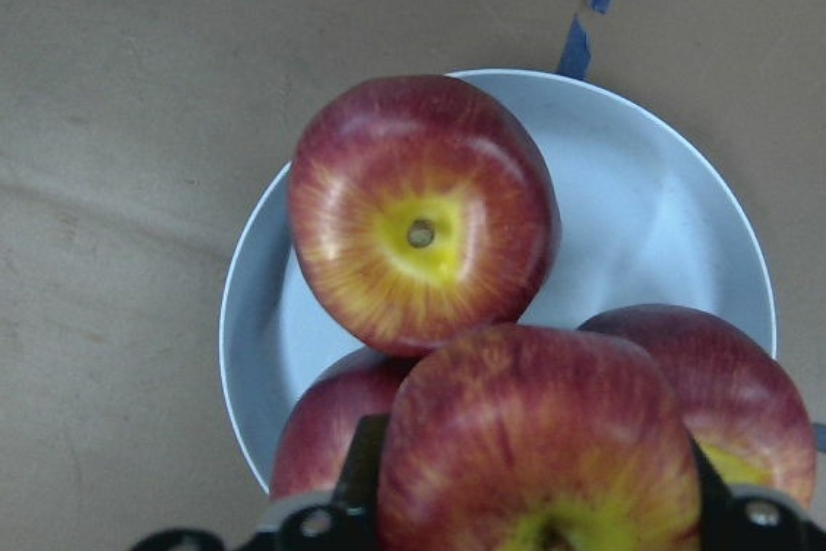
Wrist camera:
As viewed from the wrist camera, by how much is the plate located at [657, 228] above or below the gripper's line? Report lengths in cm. 4.3 cm up
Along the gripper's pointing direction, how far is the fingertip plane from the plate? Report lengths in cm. 7.8 cm
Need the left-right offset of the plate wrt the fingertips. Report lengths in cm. 5.3 cm to the right
